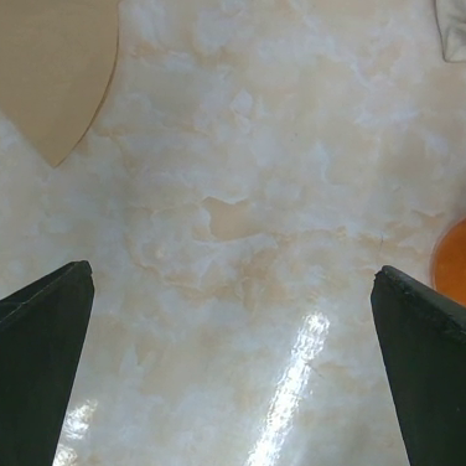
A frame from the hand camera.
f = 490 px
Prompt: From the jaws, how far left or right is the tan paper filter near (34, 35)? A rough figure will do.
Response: Left: 5 inches.

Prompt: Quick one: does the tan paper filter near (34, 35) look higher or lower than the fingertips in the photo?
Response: Higher.

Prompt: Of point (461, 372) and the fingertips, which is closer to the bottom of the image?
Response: Point (461, 372).

